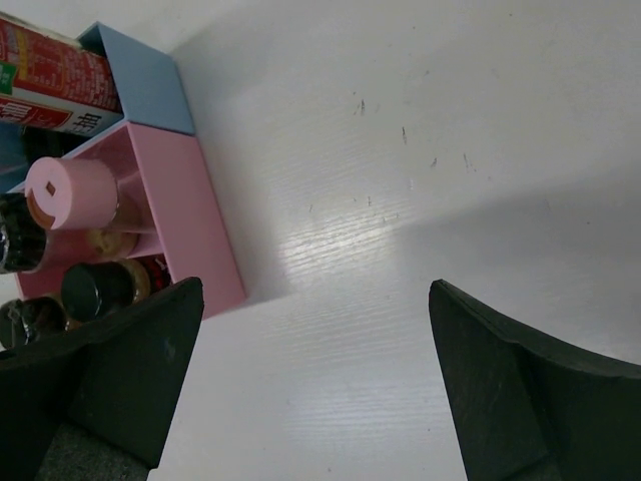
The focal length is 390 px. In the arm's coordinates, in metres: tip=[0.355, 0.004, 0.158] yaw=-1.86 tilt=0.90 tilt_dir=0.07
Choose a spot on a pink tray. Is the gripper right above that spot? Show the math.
Pink tray: pixel (158, 162)
Where the gripper would land: (402, 255)
Error right in the image ≈ -0.165 m
Error up in the image ≈ 0.066 m
Image right, in the arm's axes = (cos(yaw), sin(yaw)) = (cos(-1.86), sin(-1.86)) = (-0.285, -0.958)
Image up, in the arm's axes = (-sin(yaw), cos(yaw)) = (0.958, -0.285)
Move = error right × image right + error up × image up = -0.165 × (-0.285, -0.958) + 0.066 × (0.958, -0.285) = (0.110, 0.139) m
Target = tip + move = (0.355, 0.004) + (0.110, 0.139) = (0.465, 0.143) m
Distance to move = √(0.110² + 0.139²) = 0.177 m
Lined up (within 0.02 m)? 0.177 ≥ 0.02, so no
